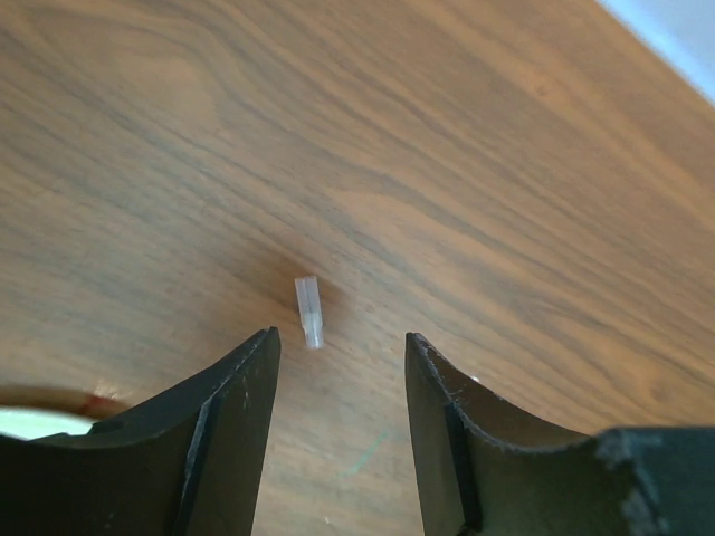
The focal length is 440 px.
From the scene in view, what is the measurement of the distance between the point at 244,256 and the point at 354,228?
52mm

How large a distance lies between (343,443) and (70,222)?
156 mm

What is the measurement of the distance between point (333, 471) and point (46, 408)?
129 mm

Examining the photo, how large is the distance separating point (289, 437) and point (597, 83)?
23.8 centimetres

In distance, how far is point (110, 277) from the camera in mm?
183

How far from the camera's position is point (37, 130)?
17.4cm

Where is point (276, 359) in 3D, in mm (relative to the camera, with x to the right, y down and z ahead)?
(-30, 30, 148)

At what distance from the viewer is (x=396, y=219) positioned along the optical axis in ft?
0.684

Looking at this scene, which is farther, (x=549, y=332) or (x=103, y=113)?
(x=549, y=332)

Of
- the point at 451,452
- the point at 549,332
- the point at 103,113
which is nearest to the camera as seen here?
the point at 451,452

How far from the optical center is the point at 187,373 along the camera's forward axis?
0.193 metres

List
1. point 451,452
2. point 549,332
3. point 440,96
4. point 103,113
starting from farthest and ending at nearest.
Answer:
point 549,332, point 440,96, point 103,113, point 451,452

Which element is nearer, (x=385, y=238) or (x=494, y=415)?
(x=494, y=415)

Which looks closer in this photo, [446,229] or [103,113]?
[103,113]

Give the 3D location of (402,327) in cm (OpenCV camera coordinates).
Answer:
(1.9, 2.7, 21.3)

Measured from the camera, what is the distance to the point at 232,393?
96mm

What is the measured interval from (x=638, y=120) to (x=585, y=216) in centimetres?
6.1

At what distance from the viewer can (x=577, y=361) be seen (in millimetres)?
236

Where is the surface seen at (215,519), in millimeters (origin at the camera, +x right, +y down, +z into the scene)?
(-29, 48, 84)

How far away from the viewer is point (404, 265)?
0.692 ft

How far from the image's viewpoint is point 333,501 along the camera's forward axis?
0.212 meters

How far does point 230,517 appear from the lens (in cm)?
9.4

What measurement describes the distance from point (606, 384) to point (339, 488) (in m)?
0.156
